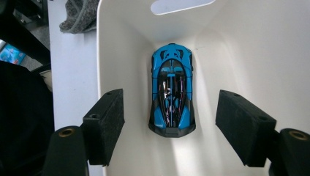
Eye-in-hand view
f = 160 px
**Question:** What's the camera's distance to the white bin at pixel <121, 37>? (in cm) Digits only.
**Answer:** 19.7

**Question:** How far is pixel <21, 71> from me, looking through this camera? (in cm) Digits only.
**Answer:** 39.7

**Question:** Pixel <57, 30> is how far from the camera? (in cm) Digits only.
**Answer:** 34.1

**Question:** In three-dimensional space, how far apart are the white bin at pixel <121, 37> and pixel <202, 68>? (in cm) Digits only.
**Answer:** 15.2

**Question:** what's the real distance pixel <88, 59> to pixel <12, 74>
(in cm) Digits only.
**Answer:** 21.6

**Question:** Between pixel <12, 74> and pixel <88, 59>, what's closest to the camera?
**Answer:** pixel <88, 59>

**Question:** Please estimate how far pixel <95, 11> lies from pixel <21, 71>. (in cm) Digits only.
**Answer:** 26.9

